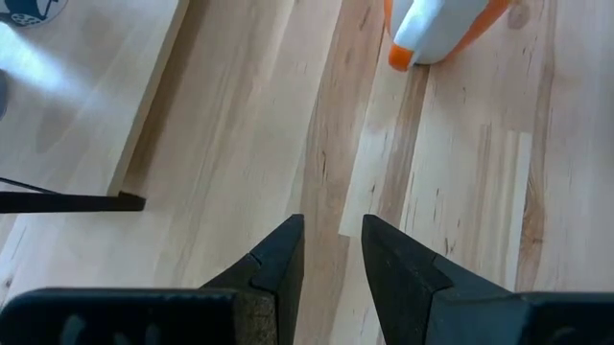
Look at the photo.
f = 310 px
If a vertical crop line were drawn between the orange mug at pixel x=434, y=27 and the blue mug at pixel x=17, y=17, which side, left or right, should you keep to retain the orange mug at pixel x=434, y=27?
right
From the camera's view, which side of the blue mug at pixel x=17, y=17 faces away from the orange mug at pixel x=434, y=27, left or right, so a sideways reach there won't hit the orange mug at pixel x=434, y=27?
left
